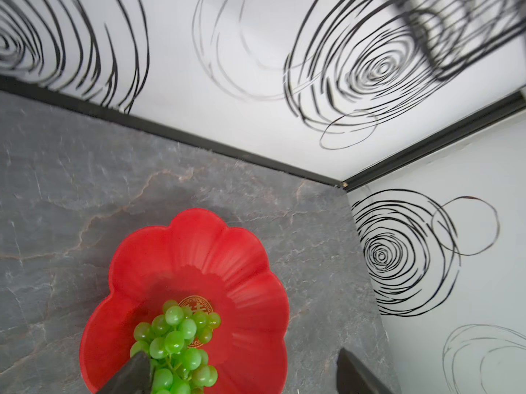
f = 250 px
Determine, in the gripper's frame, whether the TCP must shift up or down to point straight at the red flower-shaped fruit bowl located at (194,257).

down

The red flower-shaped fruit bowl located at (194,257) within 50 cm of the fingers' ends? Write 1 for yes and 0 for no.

1

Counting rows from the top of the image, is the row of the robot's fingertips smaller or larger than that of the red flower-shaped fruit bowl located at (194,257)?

larger

